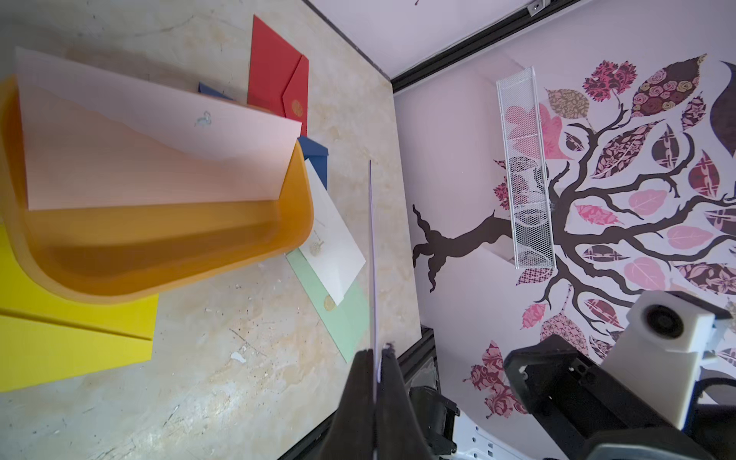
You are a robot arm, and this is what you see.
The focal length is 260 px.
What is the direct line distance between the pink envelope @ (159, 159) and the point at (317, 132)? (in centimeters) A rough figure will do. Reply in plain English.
roughly 29 centimeters
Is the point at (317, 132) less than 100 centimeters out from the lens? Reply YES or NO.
YES
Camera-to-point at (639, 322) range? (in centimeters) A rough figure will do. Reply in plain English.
Close to 20 centimeters.
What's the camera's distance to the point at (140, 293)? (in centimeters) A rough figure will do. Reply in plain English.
The depth is 19 centimeters.
